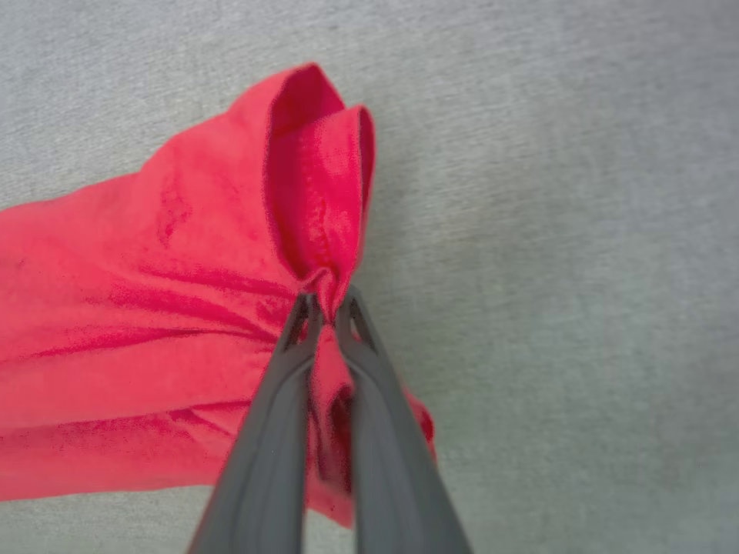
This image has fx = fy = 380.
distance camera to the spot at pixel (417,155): 13.7cm
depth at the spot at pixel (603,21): 13.3cm
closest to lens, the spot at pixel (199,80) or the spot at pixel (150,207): the spot at pixel (150,207)
